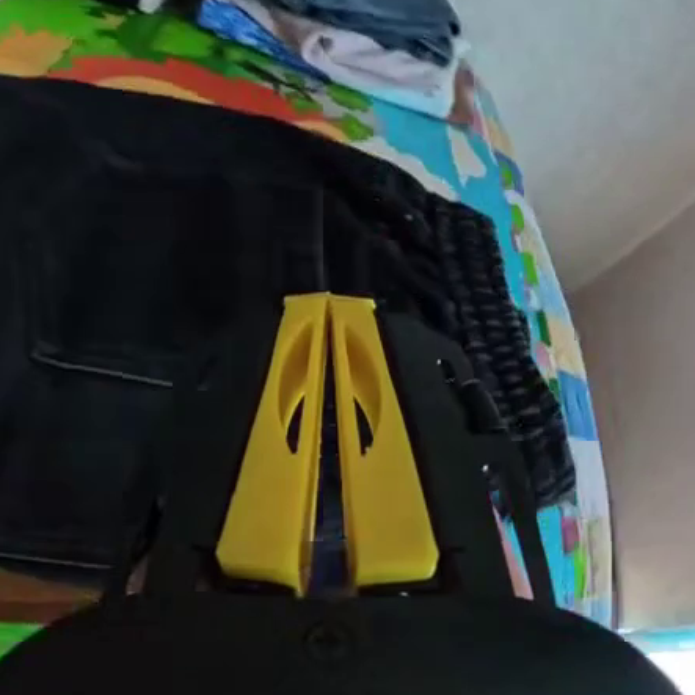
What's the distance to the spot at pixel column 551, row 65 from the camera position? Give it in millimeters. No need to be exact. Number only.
737

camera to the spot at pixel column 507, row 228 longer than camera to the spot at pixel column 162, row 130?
yes

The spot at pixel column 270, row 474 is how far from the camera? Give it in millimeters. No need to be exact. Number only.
73

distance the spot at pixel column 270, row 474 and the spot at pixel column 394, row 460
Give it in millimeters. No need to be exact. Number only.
22

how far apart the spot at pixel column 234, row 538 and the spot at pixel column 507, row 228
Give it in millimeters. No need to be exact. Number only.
485

